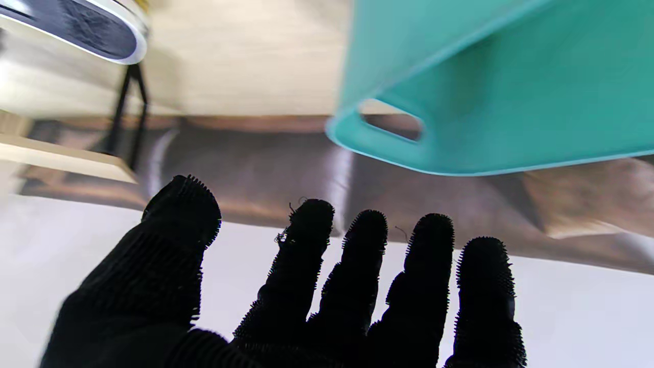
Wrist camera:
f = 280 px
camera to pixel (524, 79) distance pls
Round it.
Somewhere near 0.23 m.
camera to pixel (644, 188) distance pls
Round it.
Somewhere near 0.31 m.
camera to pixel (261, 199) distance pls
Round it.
Somewhere near 0.50 m.
